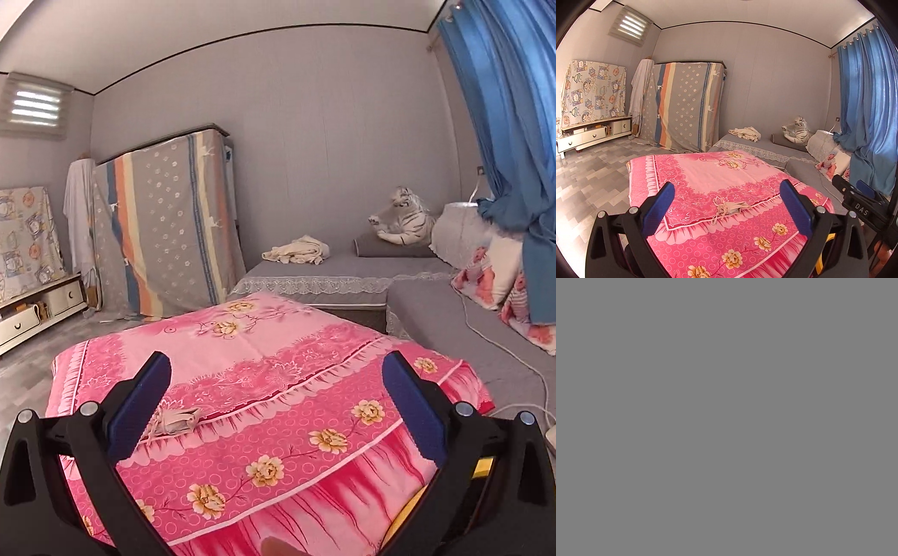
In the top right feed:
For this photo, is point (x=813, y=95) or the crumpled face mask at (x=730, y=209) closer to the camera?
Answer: The crumpled face mask at (x=730, y=209).
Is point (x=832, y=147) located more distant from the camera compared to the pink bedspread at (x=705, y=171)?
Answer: Yep.
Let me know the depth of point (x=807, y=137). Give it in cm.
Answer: 215.5 cm.
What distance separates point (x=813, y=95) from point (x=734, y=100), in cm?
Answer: 166.4 cm.
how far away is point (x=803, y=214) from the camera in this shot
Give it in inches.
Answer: 2.7 in.
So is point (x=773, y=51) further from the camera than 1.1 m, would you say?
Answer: Yep.
